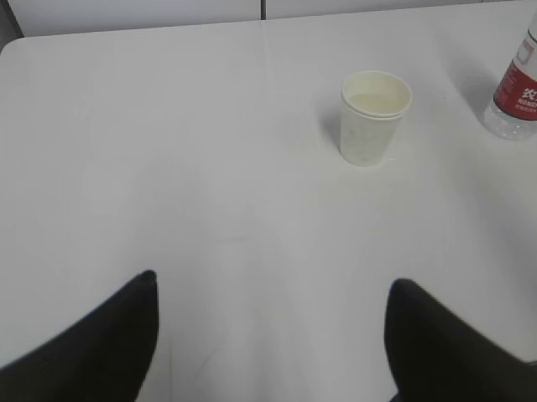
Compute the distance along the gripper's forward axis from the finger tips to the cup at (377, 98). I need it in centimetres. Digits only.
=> 34.4
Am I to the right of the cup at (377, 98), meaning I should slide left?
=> nope
